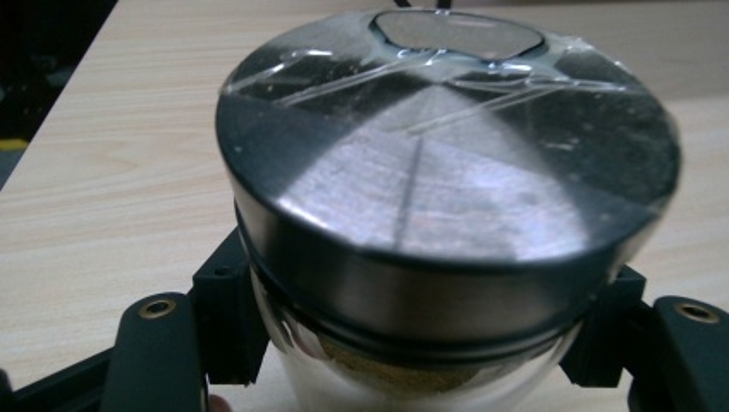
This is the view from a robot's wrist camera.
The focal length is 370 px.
From the lens, the point at x=136, y=186 is about 18.2 cm away.
Of the point at x=702, y=50 and the point at x=600, y=328, the one nearer the lens is the point at x=600, y=328.
As the crow flies, the point at x=136, y=186 to the point at x=79, y=232 is 3.2 cm.
Checking the point at x=79, y=232 against the point at x=95, y=102, the farther from the camera turns out to be the point at x=95, y=102.
The distance separating the point at x=604, y=378 and the point at x=600, y=328 is roughly 1.3 cm.
The image puts the point at x=604, y=378 at a depth of 7.8 cm.
The range from the camera to the point at x=705, y=66 is 30.2 cm.
